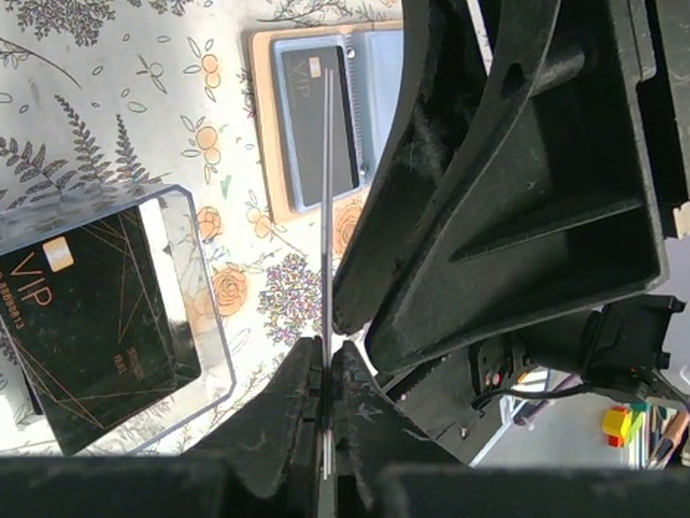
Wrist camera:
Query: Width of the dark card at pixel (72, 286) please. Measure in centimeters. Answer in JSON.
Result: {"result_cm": 5.7}
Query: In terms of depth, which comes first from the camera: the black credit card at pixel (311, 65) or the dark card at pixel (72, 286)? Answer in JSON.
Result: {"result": "dark card"}
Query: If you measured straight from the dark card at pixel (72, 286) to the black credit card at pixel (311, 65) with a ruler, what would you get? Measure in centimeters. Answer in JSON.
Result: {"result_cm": 19.5}
